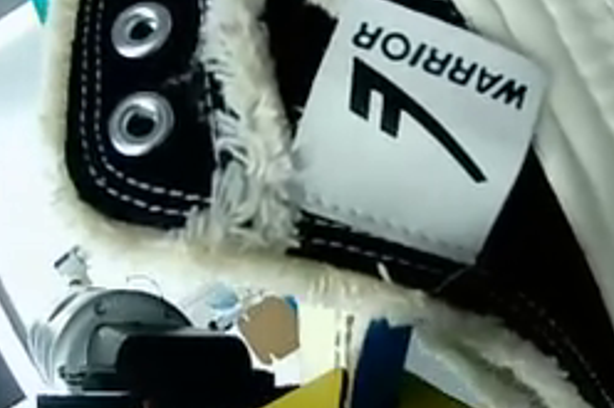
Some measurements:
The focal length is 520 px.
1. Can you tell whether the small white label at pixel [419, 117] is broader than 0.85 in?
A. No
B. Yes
B
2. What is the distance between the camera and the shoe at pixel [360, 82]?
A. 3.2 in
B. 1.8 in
A
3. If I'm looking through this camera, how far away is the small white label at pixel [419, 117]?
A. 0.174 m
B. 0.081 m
B
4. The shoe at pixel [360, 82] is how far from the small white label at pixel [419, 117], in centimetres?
1.1 cm
